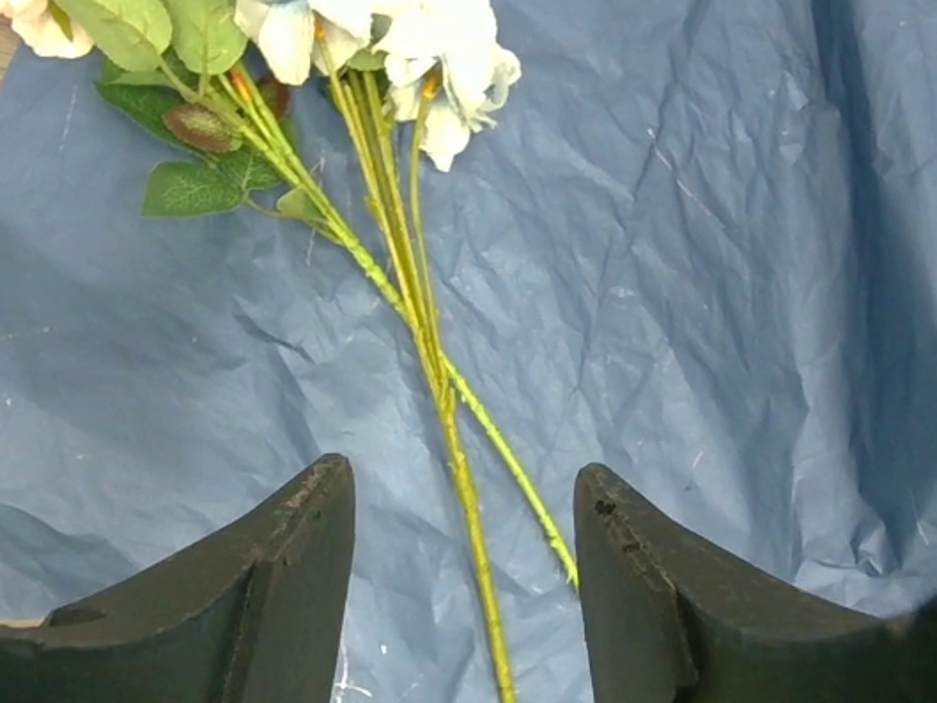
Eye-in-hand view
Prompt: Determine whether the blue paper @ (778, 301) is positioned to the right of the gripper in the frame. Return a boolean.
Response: true

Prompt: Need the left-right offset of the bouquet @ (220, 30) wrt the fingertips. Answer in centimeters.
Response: left 9.1 cm

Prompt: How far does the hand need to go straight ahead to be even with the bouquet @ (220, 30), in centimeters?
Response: 19.9 cm

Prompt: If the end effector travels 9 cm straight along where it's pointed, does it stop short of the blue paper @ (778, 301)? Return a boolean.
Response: true

